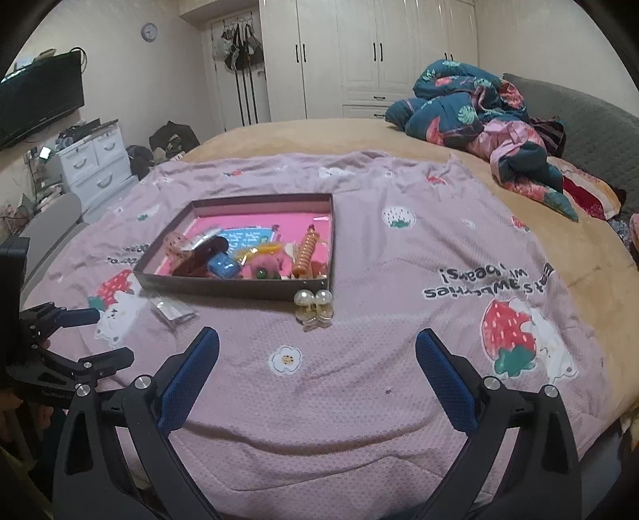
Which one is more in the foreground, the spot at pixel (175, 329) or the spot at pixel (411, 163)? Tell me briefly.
The closer one is the spot at pixel (175, 329).
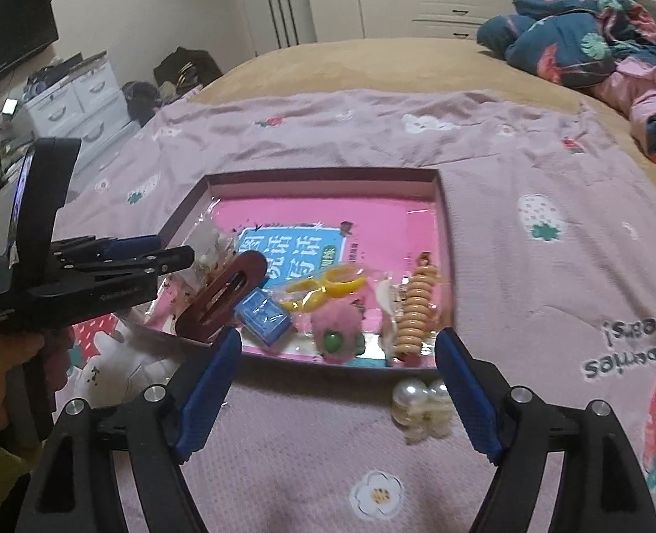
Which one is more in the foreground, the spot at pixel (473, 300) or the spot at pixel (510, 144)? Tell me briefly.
The closer one is the spot at pixel (473, 300).
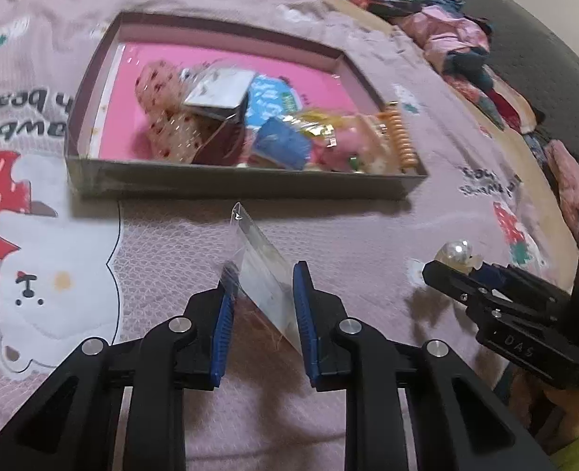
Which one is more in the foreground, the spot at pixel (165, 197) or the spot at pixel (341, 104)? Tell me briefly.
The closer one is the spot at pixel (165, 197).
